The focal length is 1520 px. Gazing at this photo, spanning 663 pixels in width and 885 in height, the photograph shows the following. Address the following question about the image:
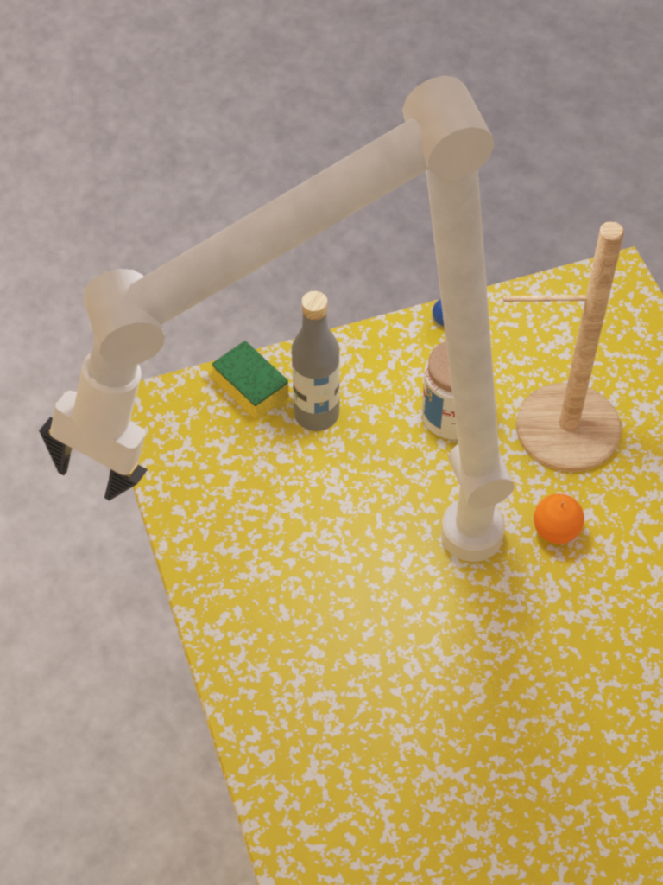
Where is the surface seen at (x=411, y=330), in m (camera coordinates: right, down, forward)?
(0.109, -0.153, 2.075)

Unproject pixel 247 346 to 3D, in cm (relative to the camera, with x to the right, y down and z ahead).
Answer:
(-11.1, -12.7, 201.4)

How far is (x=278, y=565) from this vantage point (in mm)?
1873

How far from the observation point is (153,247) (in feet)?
10.103

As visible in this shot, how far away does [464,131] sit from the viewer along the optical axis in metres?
1.243

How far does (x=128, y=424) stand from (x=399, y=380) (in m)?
0.648

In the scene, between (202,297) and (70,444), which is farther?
(70,444)

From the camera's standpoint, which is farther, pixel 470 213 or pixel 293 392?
pixel 293 392

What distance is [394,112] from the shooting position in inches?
129.55

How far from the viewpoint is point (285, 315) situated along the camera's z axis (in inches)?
117.34

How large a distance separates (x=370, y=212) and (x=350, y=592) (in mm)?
1439

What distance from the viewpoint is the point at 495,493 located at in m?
1.756

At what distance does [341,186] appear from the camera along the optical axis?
1.279 meters

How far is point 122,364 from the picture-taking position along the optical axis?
1.348 m

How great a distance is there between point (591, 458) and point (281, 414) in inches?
15.97

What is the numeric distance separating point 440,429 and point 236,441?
266 millimetres

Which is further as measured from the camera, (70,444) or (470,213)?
(70,444)
